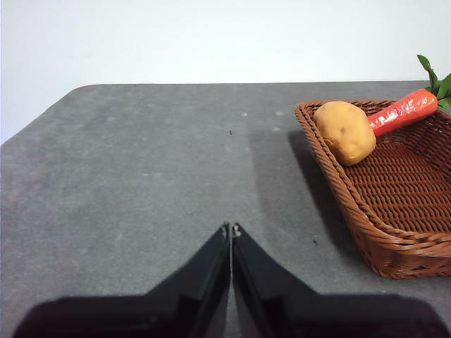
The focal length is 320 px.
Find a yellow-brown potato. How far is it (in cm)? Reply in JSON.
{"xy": [345, 128], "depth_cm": 37.2}
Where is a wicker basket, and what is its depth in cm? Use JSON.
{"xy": [393, 196], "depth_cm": 34.6}
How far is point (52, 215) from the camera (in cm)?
33.1
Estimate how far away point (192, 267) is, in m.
0.092
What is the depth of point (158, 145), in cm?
46.7
